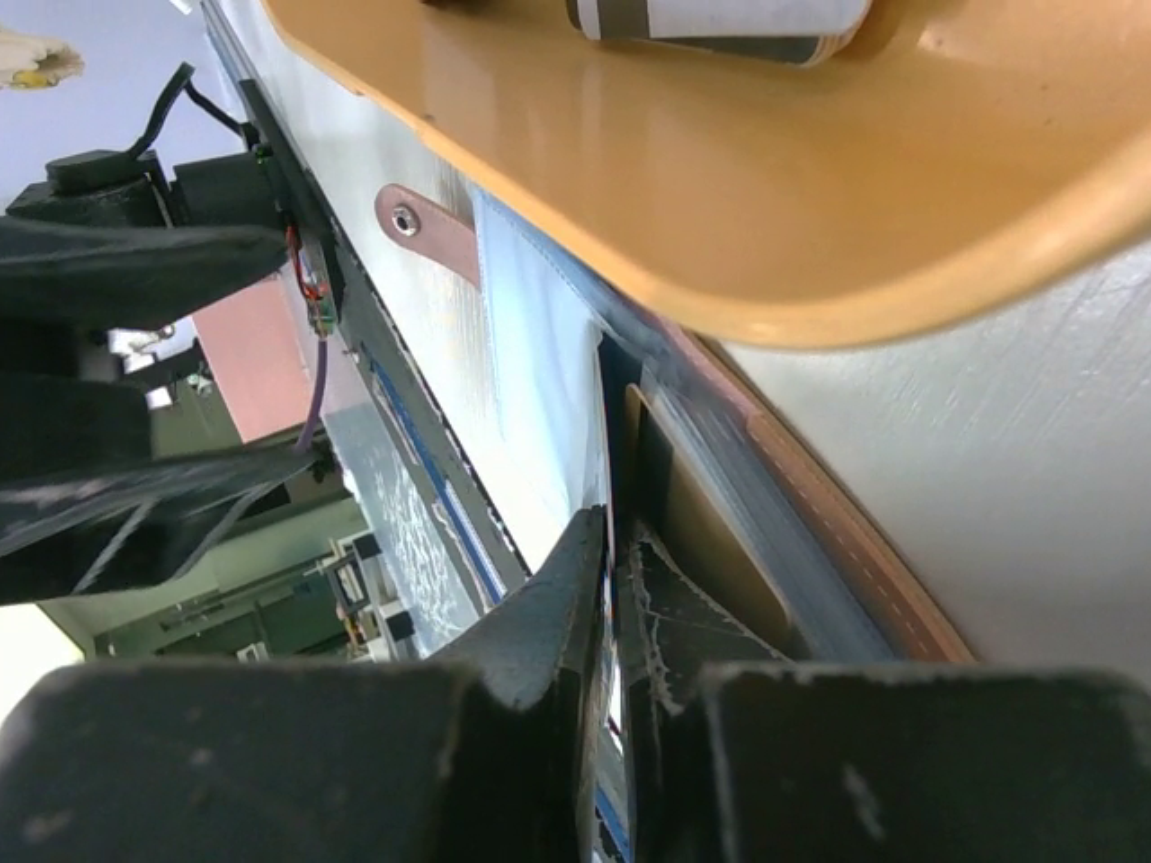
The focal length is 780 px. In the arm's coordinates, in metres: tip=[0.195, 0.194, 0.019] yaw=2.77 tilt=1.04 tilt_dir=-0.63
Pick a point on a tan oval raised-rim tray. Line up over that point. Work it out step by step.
Tan oval raised-rim tray: at (831, 205)
Where the gripper would land: (681, 491)
Error right in the picture: about 0.049 m
Error up in the picture: about 0.081 m
Picture right, in the arm's axes = (cos(yaw), sin(yaw)) = (cos(2.77), sin(2.77)) = (-0.932, 0.363)
Picture up, in the arm's axes = (-sin(yaw), cos(yaw)) = (-0.363, -0.932)
Move = error right * picture right + error up * picture up = 0.049 * (-0.932, 0.363) + 0.081 * (-0.363, -0.932) = (-0.075, -0.058) m
New position = tip + move = (0.195, 0.194) + (-0.075, -0.058) = (0.120, 0.136) m
Length of the move = sqrt((-0.075)^2 + (-0.058)^2) = 0.095 m
Lined up before moving (within 0.02 m)? 0.095 >= 0.02, so no
